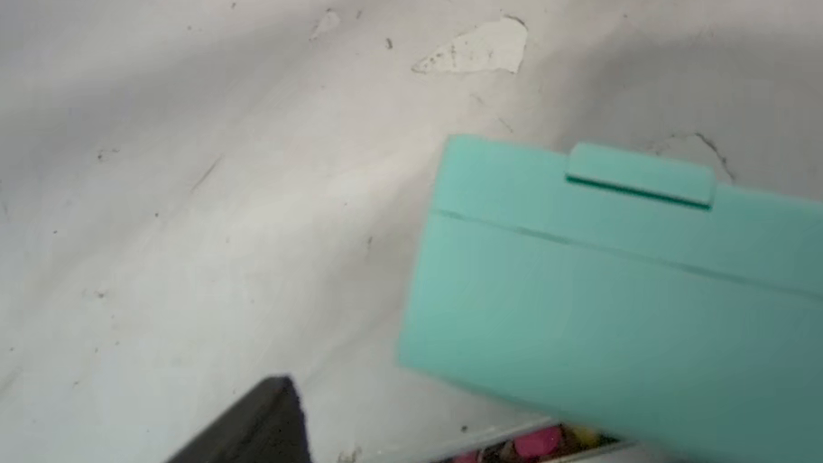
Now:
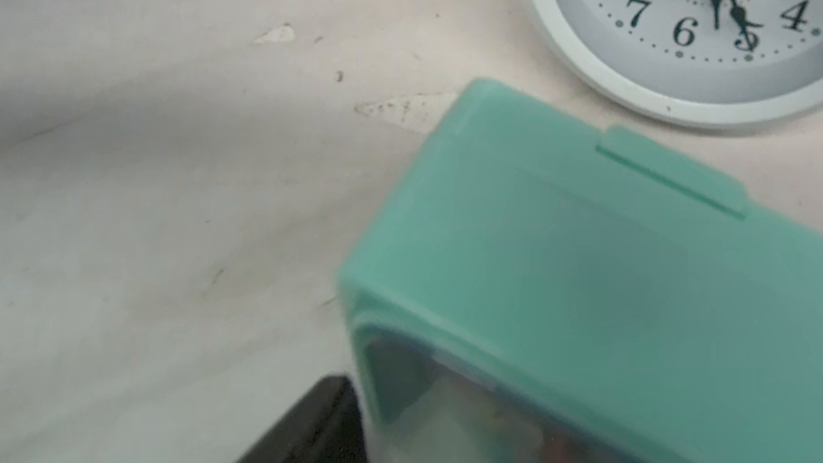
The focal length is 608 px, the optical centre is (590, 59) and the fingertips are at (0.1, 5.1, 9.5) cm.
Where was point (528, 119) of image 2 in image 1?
[498, 166]
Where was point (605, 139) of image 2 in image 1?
[573, 165]
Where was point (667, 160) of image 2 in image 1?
[633, 168]
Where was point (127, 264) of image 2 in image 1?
[307, 252]
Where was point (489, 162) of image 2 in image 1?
[483, 222]
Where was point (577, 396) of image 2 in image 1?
[595, 415]
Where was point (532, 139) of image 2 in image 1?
[507, 187]
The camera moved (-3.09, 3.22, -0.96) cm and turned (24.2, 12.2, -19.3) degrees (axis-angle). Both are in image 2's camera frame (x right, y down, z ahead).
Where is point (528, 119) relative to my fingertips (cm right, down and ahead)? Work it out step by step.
In image 1: (498, 166)
Lens distortion: small
With the camera's turn undone = (498, 166) rotated by (-24.2, -12.2, 19.3) degrees = (239, 411)
Disparity in y = 411 − 119 = 292 px
Pixels from centre = 411 − 59 = 352 px
Depth = (focal length × move down − pixels from centre × move ahead) / disparity = (608 × 3.22 − 352 × (-0.96)) / 292 = (1957.76 − (-337.92)) / 292 = 2295.68 / 292 = 7.9 cm
Right of the camera = (x − centre x) × depth / focal length = (528 − 590) × 7.9 / 608 = -0.8 cm
Down from the camera = (y − centre y) × depth / focal length = (119 − 59) × 7.9 / 608 = 0.8 cm
Offset = (right, down, depth) − fingertips = (-0.8, 0.8, 7.9) − (0.1, 5.1, 9.5) = (-0.9, -4.3, -1.6) cm
If I closed now, would that point be between the fingertips? no
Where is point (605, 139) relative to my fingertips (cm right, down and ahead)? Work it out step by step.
In image 1: (573, 165)
Lens distortion: small
With the camera's turn undone = (573, 165) rotated by (-24.2, -12.2, 19.3) degrees = (332, 436)
Disparity in y = 436 − 139 = 297 px
Pixels from centre = 436 − 59 = 377 px
Depth = (focal length × move down − pixels from centre × move ahead) / disparity = (608 × 3.22 − 377 × (-0.96)) / 297 = (1957.76 − (-361.92)) / 297 = 2319.68 / 297 = 7.8 cm
Right of the camera = (x − centre x) × depth / focal length = (605 − 590) × 7.8 / 608 = 0.2 cm
Down from the camera = (y − centre y) × depth / focal length = (139 − 59) × 7.8 / 608 = 1.0 cm
Offset = (right, down, depth) − fingertips = (0.2, 1.0, 7.8) − (0.1, 5.1, 9.5) = (0.1, -4.1, -1.7) cm
If I closed now, would that point be between the fingertips? no
